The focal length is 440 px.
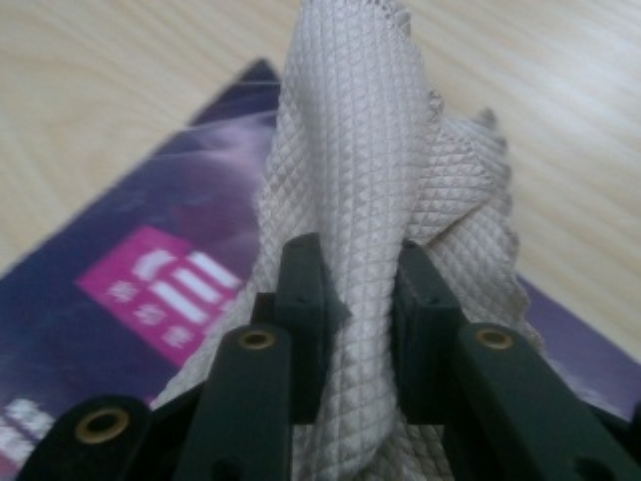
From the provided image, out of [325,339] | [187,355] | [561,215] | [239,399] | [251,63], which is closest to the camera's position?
[239,399]

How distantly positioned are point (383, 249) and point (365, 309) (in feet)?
0.039

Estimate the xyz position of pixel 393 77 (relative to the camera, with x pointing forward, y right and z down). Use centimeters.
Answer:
(9.0, 1.5, -3.4)

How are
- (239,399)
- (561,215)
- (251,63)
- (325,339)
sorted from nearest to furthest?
(239,399), (325,339), (561,215), (251,63)

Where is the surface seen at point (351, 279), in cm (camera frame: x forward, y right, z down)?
(7.9, 0.6, 0.7)

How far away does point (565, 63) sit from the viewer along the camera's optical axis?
0.535 ft

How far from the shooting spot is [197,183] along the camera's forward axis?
0.420 ft

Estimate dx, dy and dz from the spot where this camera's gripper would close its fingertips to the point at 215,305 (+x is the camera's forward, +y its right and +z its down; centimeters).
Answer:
(0.0, -3.3, 1.0)

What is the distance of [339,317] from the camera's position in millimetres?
77

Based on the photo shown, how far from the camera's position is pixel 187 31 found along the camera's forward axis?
0.549 ft

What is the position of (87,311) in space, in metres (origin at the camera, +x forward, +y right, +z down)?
(0.112, -0.061, 0.019)

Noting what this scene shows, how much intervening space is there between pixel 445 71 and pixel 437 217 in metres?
0.087

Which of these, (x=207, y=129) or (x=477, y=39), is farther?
(x=477, y=39)

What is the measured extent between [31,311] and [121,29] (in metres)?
0.116

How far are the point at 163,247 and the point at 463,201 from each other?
0.079 meters

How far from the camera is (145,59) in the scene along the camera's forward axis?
6.35 inches

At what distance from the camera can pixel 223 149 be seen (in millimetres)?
134

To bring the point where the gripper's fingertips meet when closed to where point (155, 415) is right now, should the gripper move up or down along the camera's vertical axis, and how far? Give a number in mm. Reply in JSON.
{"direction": "down", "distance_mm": 18}

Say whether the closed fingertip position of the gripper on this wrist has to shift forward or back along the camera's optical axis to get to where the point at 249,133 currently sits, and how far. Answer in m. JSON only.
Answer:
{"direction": "forward", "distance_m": 0.025}

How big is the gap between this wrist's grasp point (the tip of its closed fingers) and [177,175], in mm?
57

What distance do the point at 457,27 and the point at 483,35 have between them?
0.010 m

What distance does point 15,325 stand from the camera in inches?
4.32

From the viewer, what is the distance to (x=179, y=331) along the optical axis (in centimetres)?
11.0

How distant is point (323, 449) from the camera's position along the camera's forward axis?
70 mm

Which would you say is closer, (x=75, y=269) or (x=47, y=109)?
(x=75, y=269)

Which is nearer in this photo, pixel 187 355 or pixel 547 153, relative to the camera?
pixel 187 355

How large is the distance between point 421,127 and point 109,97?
11.9cm
